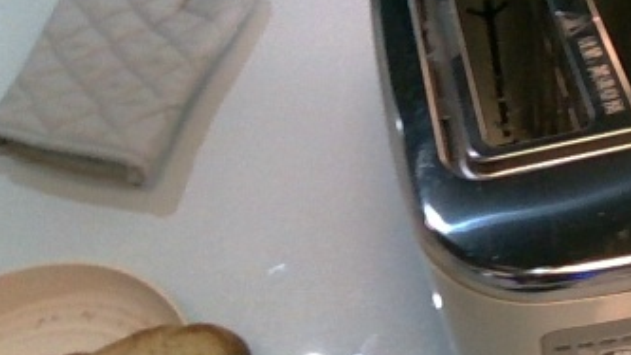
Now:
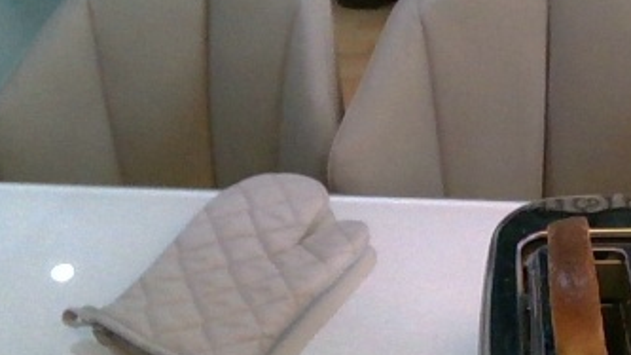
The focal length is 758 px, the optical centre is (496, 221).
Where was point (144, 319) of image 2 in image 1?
[34, 118]
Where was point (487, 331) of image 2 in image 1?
[378, 19]
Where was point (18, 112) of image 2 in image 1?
out of view
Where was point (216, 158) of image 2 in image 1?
out of view
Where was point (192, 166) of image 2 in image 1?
out of view
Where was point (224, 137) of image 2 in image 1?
out of view
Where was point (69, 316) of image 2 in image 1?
out of view
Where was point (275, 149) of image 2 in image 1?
out of view
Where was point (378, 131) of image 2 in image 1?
out of view
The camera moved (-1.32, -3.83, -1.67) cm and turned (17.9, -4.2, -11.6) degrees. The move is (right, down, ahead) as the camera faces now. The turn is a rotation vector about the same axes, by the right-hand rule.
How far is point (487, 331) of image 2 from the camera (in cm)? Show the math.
Match in image 1: (378, 19)
Lens distortion: small
Without the rotation = (378, 19) rotated by (-17.9, 4.2, 11.6) degrees = (455, 246)
Disparity in y = 246 - 331 = -85 px
Pixels from centre = 246 - 221 = 25 px
Depth = (focal length * move down - pixels from centre * move ahead) / disparity = (758 * (-3.83) - 25 * (-1.67)) / (-85) = (-2903.14 - (-41.75)) / (-85) = -2861.39 / (-85) = 33.7 cm
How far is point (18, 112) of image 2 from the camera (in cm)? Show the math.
Match in image 1: out of view, so can't triangulate
Depth: about 90.6 cm
